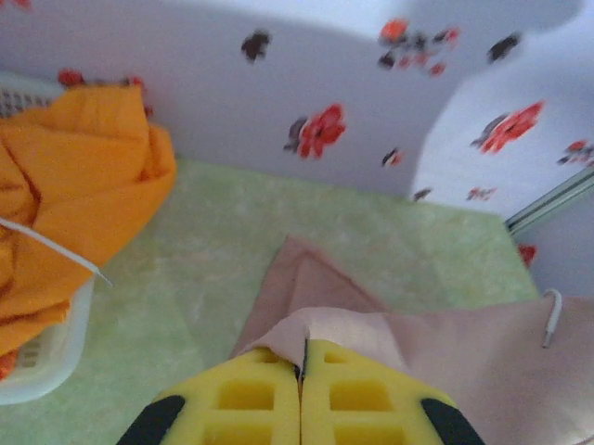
The white drawstring at [56, 245] is how far from the spot at pixel [32, 349]?
4.6 inches
camera to the white drawstring at [56, 245] distance pls
12.7 inches
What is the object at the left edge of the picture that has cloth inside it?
It is a white plastic basket.
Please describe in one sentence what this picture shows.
A yellow gripper holds a piece of pale pink fabric above a green surface, with a white basket containing orange fabric to the left and a white floral-patterned backdrop behind.
Which is closer: the spot at pixel [56, 31], the spot at pixel [368, 381]?
the spot at pixel [368, 381]
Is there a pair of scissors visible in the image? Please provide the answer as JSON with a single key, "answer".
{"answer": "no"}
